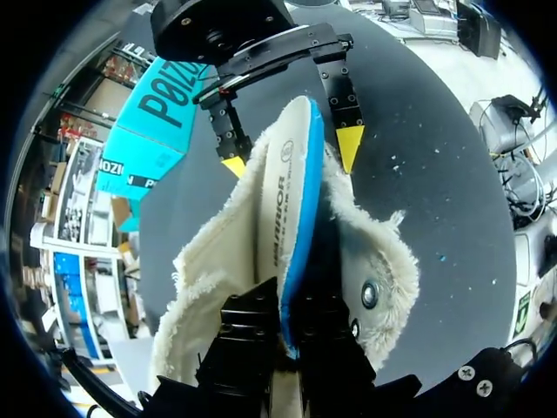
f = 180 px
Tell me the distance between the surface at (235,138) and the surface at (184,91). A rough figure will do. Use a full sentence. A straight line from the surface at (235,138) to the surface at (184,91) would be 32 centimeters long.
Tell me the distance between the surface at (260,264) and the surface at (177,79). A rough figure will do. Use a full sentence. A straight line from the surface at (260,264) to the surface at (177,79) would be 43 centimeters long.
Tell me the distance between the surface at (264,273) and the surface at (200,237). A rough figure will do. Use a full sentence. A straight line from the surface at (264,273) to the surface at (200,237) would be 5 centimeters long.
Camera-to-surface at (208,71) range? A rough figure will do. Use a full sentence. From the viewpoint of this photo, the surface at (208,71) is 35 centimeters away.
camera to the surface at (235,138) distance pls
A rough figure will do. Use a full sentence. Relative to the camera, the surface at (235,138) sits at a depth of 14 centimeters.
